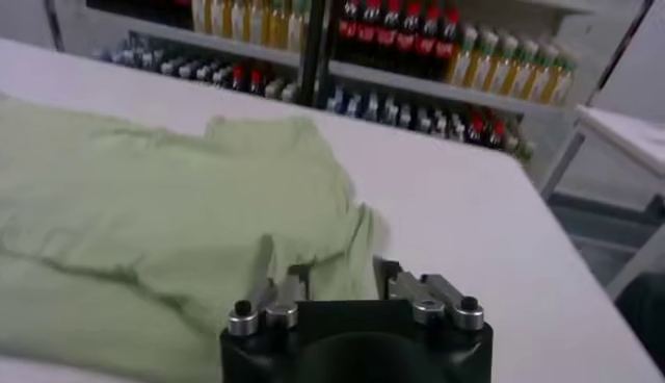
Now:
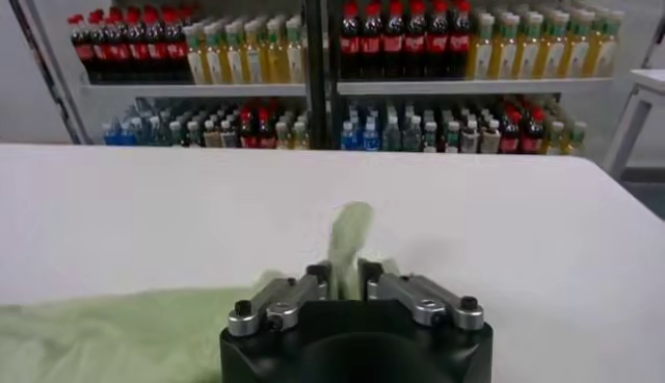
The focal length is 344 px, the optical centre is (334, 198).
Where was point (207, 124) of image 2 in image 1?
[199, 73]
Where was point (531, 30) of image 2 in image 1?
[506, 53]
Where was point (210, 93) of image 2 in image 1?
[207, 43]
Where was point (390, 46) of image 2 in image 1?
[383, 38]
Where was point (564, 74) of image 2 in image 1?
[526, 97]
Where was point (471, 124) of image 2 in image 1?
[440, 124]
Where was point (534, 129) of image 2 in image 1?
[492, 141]
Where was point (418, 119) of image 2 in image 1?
[395, 110]
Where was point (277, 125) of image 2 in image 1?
[267, 89]
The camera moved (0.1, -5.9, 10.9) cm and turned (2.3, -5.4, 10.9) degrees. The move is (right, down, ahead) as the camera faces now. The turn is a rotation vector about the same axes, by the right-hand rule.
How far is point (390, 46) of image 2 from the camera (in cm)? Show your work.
Match in image 1: (383, 38)
Lens distortion: small
Without the rotation = (383, 38) rotated by (-2.3, 5.4, -10.9) degrees = (385, 43)
Shift in x = 385 - 390 = -5 px, too small to triangulate
Depth ~ 112.1 cm
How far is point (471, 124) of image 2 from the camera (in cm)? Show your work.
Match in image 1: (440, 124)
Lens distortion: small
Without the rotation = (440, 124) rotated by (-2.3, 5.4, -10.9) degrees = (460, 114)
Shift in x = 460 - 471 = -11 px
Pixels from centre = 460 - 334 = 126 px
Depth = (focal length * move right - pixels from centre * move ahead) / shift = (344 * 0.1 - 126 * 10.9) / (-11) = (34.4 - 1373.4) / (-11) = -1339 / (-11) = 121.7 cm
